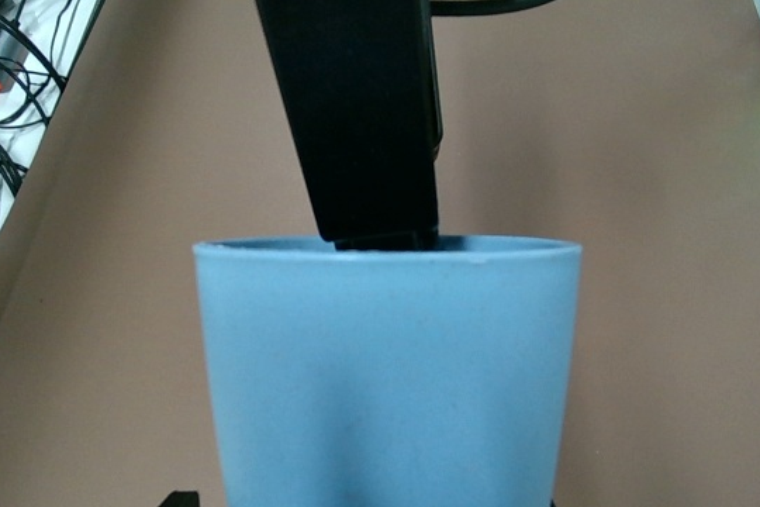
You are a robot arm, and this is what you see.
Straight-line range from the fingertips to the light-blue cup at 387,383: 8 cm.
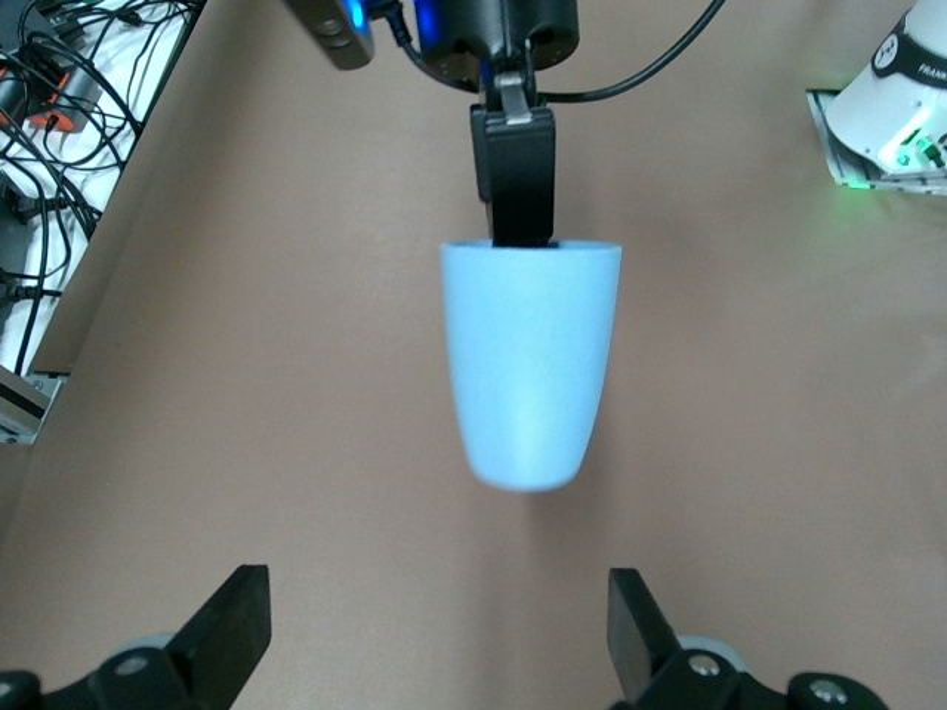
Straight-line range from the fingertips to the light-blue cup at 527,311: 15 cm.
